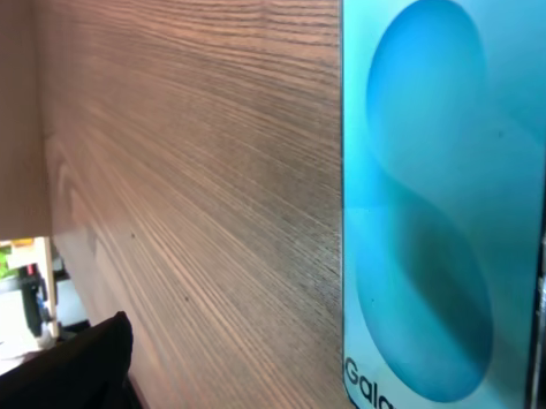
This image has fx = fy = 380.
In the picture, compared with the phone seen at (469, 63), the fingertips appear lower.
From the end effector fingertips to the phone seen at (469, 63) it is 3 in.
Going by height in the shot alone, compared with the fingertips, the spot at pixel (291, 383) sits lower.
